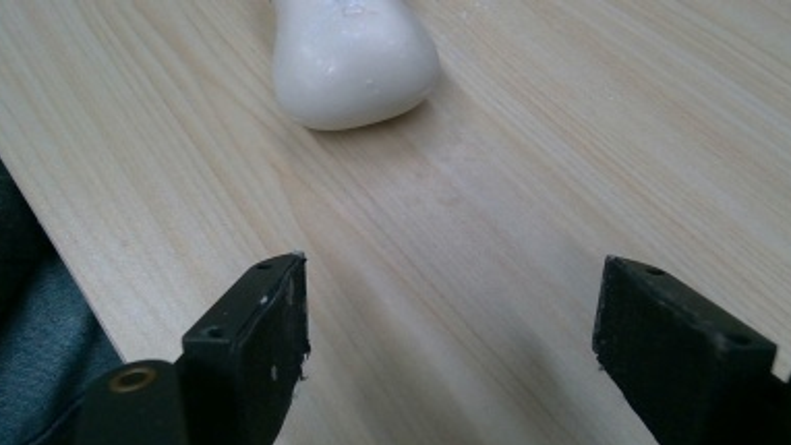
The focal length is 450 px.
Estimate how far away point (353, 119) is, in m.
0.138
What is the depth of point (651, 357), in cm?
7.9
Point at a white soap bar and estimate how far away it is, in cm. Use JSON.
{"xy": [357, 69], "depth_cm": 12.8}
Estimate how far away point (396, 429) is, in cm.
12.0
